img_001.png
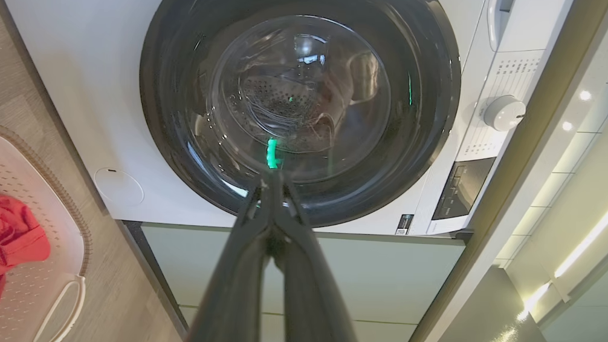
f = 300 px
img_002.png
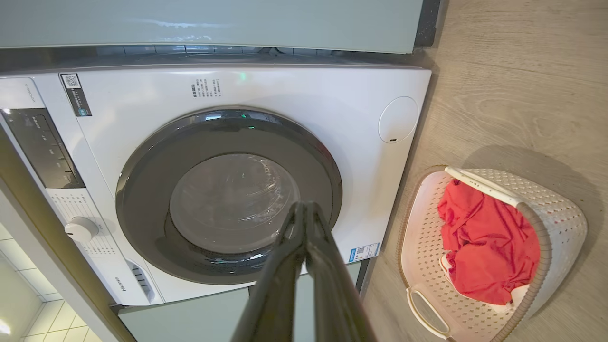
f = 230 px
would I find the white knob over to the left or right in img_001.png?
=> right
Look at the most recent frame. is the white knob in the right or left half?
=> left
